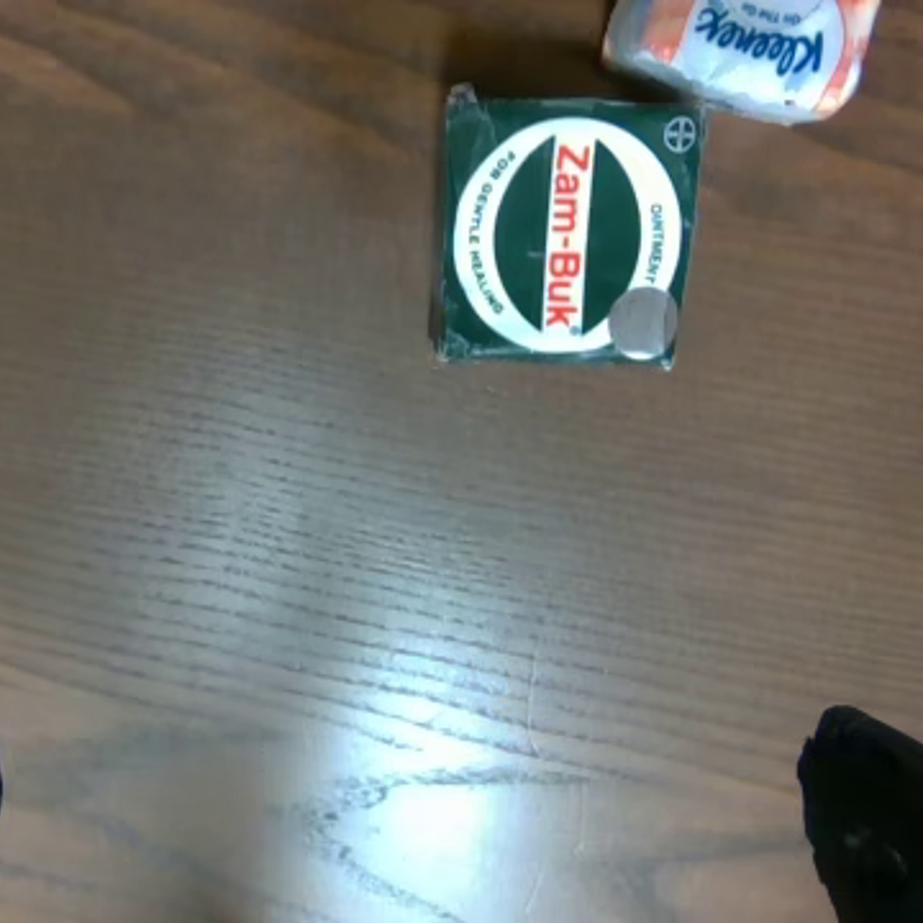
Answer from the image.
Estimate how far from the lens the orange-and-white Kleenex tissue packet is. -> Approximately 186 mm
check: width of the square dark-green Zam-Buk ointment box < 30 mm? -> No
